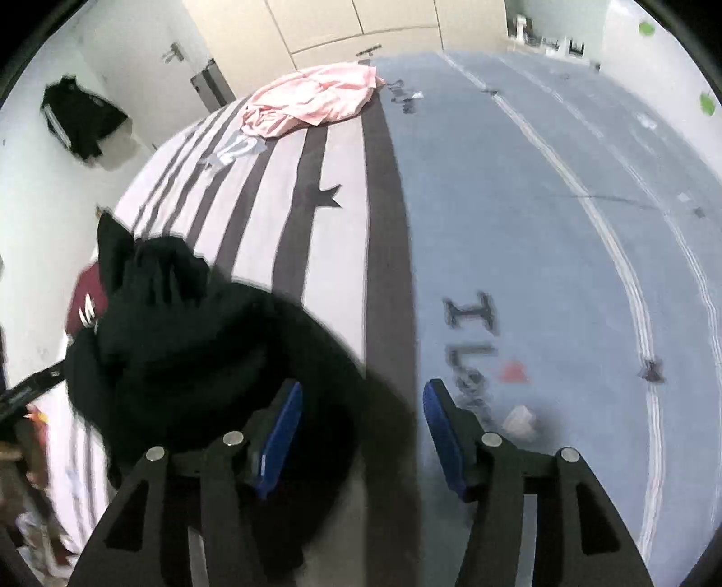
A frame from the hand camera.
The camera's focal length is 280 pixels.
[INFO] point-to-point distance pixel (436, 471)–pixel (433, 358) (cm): 8.6
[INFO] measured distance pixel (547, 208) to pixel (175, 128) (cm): 271.0
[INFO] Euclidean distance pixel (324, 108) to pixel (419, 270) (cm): 39.1
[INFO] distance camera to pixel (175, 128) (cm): 160.6
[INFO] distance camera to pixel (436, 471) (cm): 17.2
